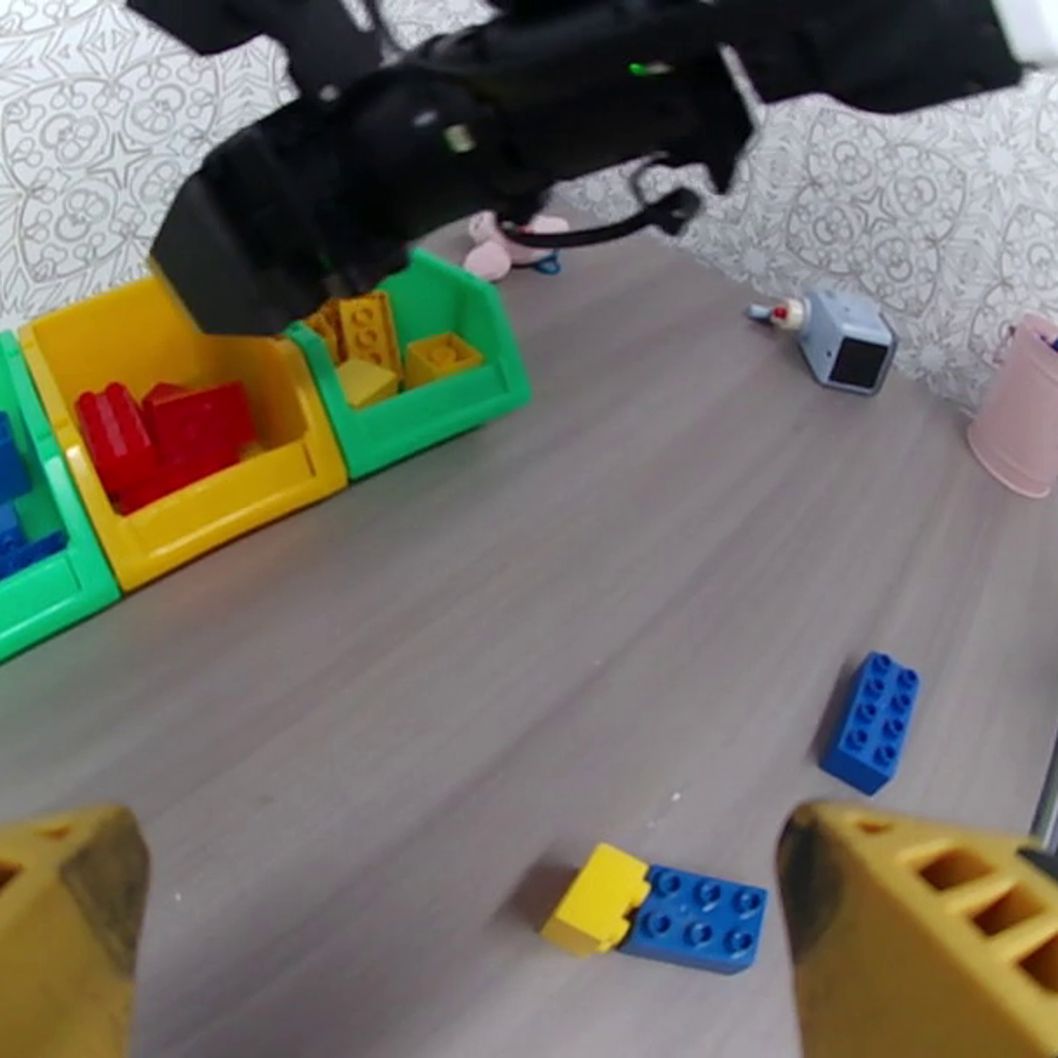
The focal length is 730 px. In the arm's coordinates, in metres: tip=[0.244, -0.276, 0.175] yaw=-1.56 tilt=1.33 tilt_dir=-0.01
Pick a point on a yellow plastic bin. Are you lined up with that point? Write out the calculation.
Yellow plastic bin: at (131, 336)
Spot straight below the gripper: (418, 1014)
Error right in the image ≈ -0.184 m
Error up in the image ≈ 0.332 m
Image right, in the arm's axes = (cos(yaw), sin(yaw)) = (cos(-1.56), sin(-1.56)) = (0.011, -1.000)
Image up, in the arm's axes = (-sin(yaw), cos(yaw)) = (1.000, 0.011)
Move = error right * image right + error up * image up = -0.184 * (0.011, -1.000) + 0.332 * (1.000, 0.011) = (0.330, 0.188) m
New position = tip + move = (0.244, -0.276) + (0.330, 0.188) = (0.574, -0.088) m
Distance to move = sqrt(0.330^2 + 0.188^2) = 0.380 m
Lined up (within 0.02 m)? 0.380 >= 0.02, so no
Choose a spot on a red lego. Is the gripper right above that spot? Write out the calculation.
Red lego: at (112, 420)
Spot straight below the gripper: (418, 1014)
Error right in the image ≈ -0.164 m
Error up in the image ≈ 0.248 m
Image right, in the arm's axes = (cos(yaw), sin(yaw)) = (cos(-1.56), sin(-1.56)) = (0.011, -1.000)
Image up, in the arm's axes = (-sin(yaw), cos(yaw)) = (1.000, 0.011)
Move = error right * image right + error up * image up = -0.164 * (0.011, -1.000) + 0.248 * (1.000, 0.011) = (0.246, 0.167) m
New position = tip + move = (0.244, -0.276) + (0.246, 0.167) = (0.490, -0.109) m
Distance to move = sqrt(0.246^2 + 0.167^2) = 0.297 m
Lined up (within 0.02 m)? 0.297 >= 0.02, so no
